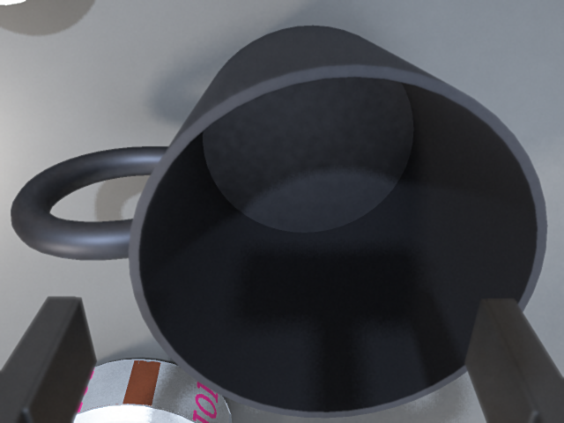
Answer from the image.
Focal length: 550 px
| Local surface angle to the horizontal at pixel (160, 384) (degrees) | 90 |
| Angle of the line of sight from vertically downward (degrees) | 29 |
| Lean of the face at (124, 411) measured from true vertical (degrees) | 45 |
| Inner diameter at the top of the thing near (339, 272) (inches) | 3.7 |
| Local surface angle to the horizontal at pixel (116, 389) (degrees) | 90 |
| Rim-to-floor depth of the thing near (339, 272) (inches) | 3.3 |
